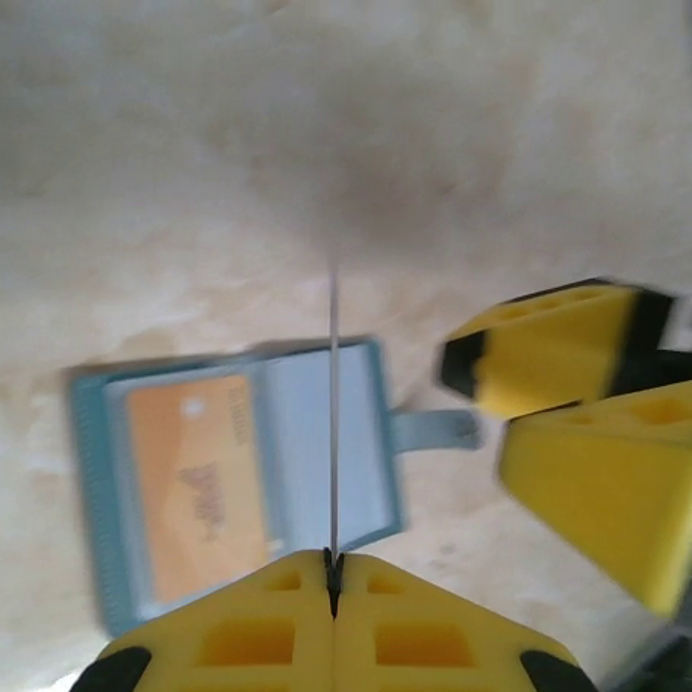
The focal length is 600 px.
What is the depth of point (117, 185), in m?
0.244
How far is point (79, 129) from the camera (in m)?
0.237
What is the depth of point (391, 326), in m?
0.329
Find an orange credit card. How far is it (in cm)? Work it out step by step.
Position in the image: (194, 438)
Edge pixels: (141, 497), (260, 480)
Size in pixels = √((260 − 141)² + (497 − 480)²) = 120 px
Real size ≈ 5.2 cm
Depth = focal length × real size / size in pixels = 600 × 5.2 / 120 = 26.0 cm
